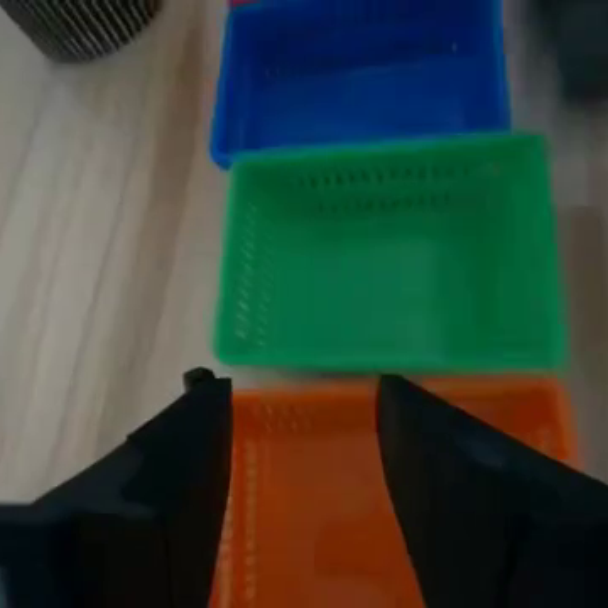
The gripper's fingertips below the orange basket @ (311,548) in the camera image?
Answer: No.
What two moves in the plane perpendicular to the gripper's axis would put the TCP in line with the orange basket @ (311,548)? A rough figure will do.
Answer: 0.01 meters right, 0.16 meters down.
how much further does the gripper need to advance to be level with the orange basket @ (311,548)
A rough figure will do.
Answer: ~0.13 meters.
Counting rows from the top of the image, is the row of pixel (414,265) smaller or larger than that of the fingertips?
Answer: Smaller.
